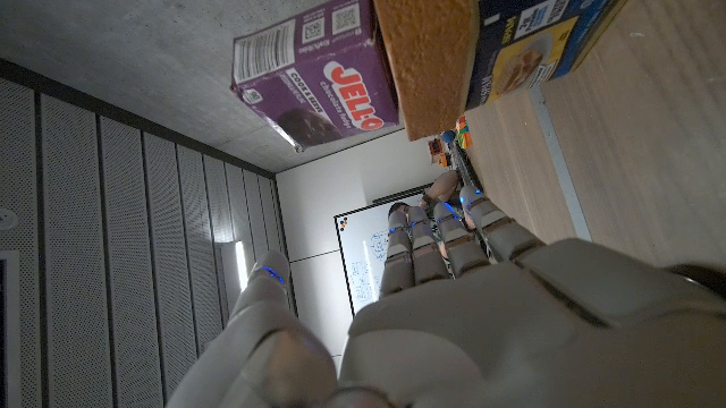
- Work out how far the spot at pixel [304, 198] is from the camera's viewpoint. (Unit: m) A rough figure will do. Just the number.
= 2.72
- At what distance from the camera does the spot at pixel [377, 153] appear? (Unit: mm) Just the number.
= 2568
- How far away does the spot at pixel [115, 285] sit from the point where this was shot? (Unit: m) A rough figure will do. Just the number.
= 1.26
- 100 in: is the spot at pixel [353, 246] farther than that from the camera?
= No
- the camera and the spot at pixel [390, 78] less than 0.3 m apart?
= Yes
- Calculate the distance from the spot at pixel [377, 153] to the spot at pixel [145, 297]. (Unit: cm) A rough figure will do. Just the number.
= 204
